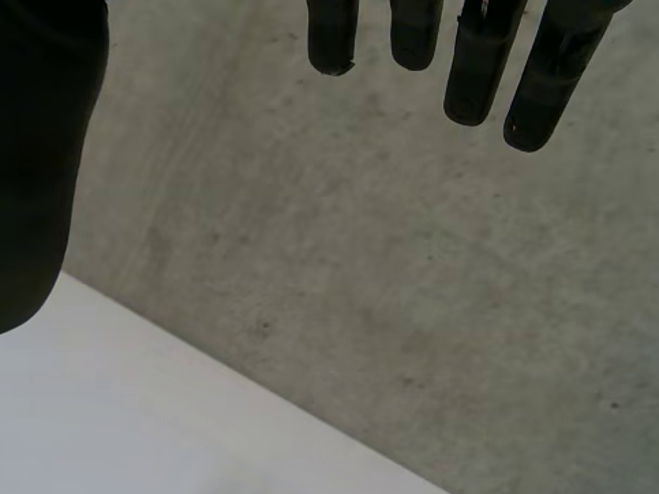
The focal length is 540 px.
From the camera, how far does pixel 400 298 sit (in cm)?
68.9

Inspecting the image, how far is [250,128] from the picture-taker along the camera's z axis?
69.2cm

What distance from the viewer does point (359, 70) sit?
0.664 meters

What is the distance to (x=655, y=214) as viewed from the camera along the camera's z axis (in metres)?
0.629

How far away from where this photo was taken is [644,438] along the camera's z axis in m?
0.659

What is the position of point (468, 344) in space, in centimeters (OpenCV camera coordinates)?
(17.5, 12.3, 68.2)

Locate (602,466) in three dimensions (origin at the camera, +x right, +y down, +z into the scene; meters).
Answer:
(0.340, 0.273, 0.672)

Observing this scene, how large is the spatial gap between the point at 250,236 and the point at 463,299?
28.4cm

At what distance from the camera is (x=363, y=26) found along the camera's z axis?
0.656m

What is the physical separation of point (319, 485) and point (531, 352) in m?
0.303

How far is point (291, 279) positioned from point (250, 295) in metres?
0.061

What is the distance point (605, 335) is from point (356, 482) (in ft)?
1.136

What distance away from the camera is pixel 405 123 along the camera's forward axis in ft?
2.176

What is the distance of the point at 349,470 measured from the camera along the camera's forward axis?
0.649 metres

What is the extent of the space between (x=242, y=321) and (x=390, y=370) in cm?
20.8

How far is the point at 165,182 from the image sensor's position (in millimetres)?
717

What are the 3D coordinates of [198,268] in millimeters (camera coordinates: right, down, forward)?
(-178, 29, 725)

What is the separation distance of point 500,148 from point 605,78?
0.443 feet
